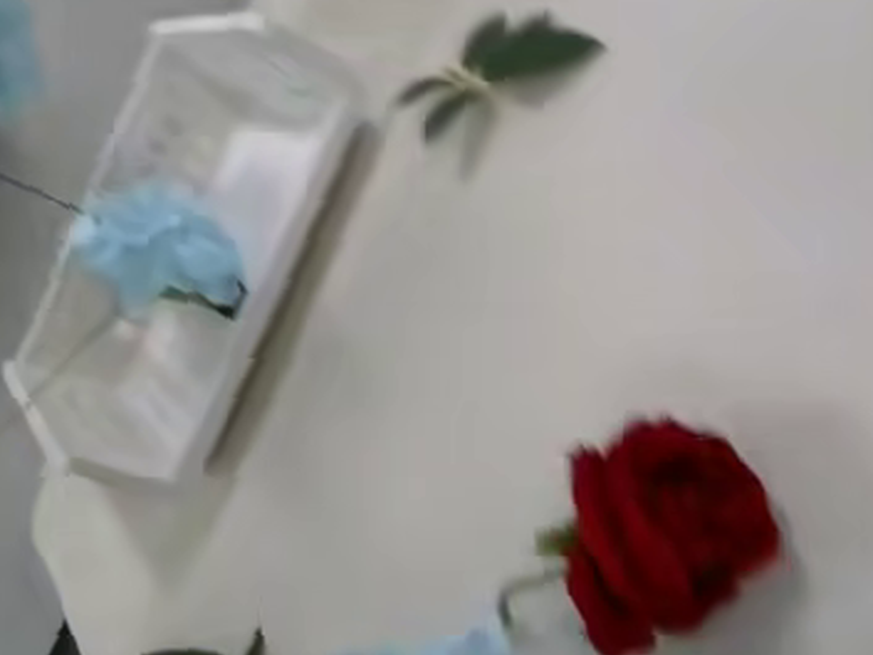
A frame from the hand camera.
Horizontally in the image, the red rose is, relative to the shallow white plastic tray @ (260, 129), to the right.
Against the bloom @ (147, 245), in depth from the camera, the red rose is closer.
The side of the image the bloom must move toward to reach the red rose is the right.
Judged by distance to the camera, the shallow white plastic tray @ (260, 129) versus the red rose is farther.
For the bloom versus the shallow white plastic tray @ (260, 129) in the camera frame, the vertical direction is down.
